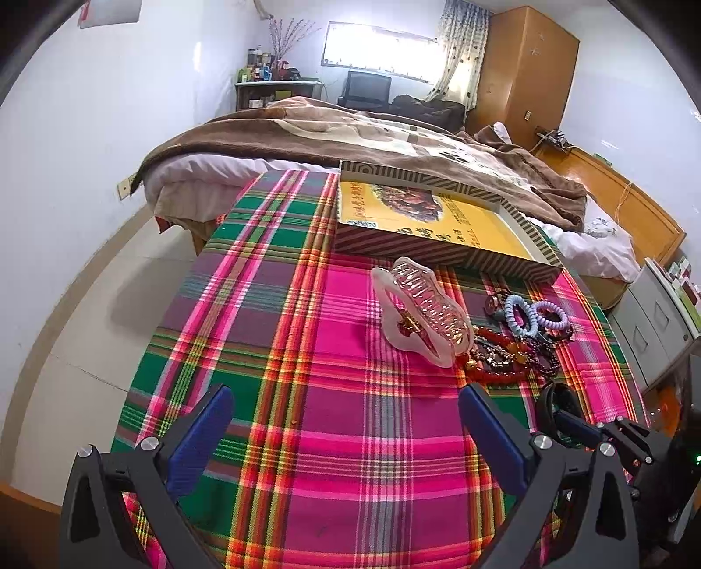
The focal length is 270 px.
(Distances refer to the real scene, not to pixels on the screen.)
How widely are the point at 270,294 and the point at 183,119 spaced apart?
1.81 meters

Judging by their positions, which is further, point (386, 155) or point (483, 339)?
point (386, 155)

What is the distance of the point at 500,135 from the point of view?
58.64 inches

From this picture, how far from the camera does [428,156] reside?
31.76 inches

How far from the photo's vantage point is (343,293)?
0.24 m

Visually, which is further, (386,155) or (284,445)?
(386,155)

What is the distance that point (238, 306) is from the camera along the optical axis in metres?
0.21

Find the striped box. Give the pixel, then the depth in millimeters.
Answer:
[438,250], 274 millimeters

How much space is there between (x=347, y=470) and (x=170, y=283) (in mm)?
1053

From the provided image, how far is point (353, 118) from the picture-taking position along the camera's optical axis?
1069 millimetres

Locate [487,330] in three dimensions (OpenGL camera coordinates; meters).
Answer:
(0.130, -0.022, -0.225)

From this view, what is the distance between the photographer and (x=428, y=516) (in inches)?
4.75

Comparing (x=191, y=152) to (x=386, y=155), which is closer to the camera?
(x=191, y=152)

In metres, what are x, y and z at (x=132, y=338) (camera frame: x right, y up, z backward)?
(-0.742, -0.111, -0.709)

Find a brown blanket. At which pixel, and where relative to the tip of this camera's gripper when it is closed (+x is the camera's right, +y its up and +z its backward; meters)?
[351,136], offset (0.013, 0.641, -0.691)

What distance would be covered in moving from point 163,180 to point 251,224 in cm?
46.3

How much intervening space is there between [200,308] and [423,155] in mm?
927

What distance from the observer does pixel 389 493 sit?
5.15 inches

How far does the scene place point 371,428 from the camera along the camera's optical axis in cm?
16.0
